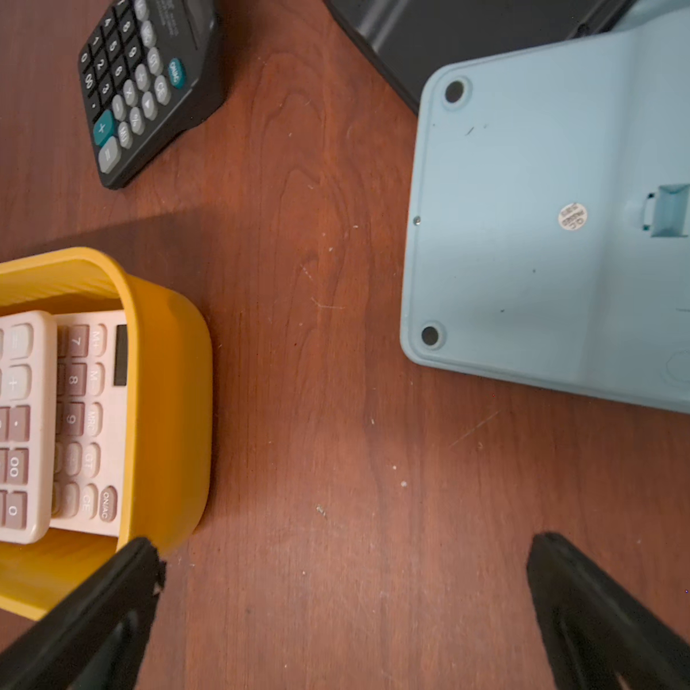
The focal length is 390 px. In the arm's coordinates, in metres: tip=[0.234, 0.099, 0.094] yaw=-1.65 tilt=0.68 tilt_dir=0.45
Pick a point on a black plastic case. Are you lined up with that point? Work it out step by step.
Black plastic case: pixel (414, 37)
Going straight down, the gripper lands at: (423, 478)
Error right in the image ≈ 0.005 m (as if seen from straight overhead; perspective puts the point's pixel left of the landing spot)
Error up in the image ≈ 0.181 m
Image right, in the arm's axes = (cos(yaw), sin(yaw)) = (cos(-1.65), sin(-1.65)) = (-0.079, -0.997)
Image up, in the arm's axes = (-sin(yaw), cos(yaw)) = (0.997, -0.079)
Move = error right × image right + error up × image up = 0.005 × (-0.079, -0.997) + 0.181 × (0.997, -0.079) = (0.180, -0.019) m
Target = tip + move = (0.234, 0.099) + (0.180, -0.019) = (0.414, 0.080) m
Length of the move = √(0.180² + (-0.019)²) = 0.181 m
Lined up (within 0.02 m)? 0.181 ≥ 0.02, so no
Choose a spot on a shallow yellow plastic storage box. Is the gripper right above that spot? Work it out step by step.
Shallow yellow plastic storage box: pixel (19, 578)
Going straight down, the gripper lands at: (423, 478)
Error right in the image ≈ -0.201 m
Error up in the image ≈ -0.056 m
Image right, in the arm's axes = (cos(yaw), sin(yaw)) = (cos(-1.65), sin(-1.65)) = (-0.079, -0.997)
Image up, in the arm's axes = (-sin(yaw), cos(yaw)) = (0.997, -0.079)
Move = error right × image right + error up × image up = -0.201 × (-0.079, -0.997) + (-0.056) × (0.997, -0.079) = (-0.040, 0.205) m
Target = tip + move = (0.234, 0.099) + (-0.040, 0.205) = (0.194, 0.304) m
Length of the move = √((-0.040)² + 0.205²) = 0.209 m
Lined up (within 0.02 m)? 0.209 ≥ 0.02, so no
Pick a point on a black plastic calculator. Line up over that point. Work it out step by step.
Black plastic calculator: pixel (149, 56)
Going straight down, the gripper lands at: (423, 478)
Error right in the image ≈ -0.163 m
Error up in the image ≈ 0.229 m
Image right, in the arm's axes = (cos(yaw), sin(yaw)) = (cos(-1.65), sin(-1.65)) = (-0.079, -0.997)
Image up, in the arm's axes = (-sin(yaw), cos(yaw)) = (0.997, -0.079)
Move = error right × image right + error up × image up = -0.163 × (-0.079, -0.997) + 0.229 × (0.997, -0.079) = (0.241, 0.144) m
Target = tip + move = (0.234, 0.099) + (0.241, 0.144) = (0.475, 0.243) m
Length of the move = √(0.241² + 0.144²) = 0.281 m
Lined up before moving (within 0.02 m)? 0.281 ≥ 0.02, so no
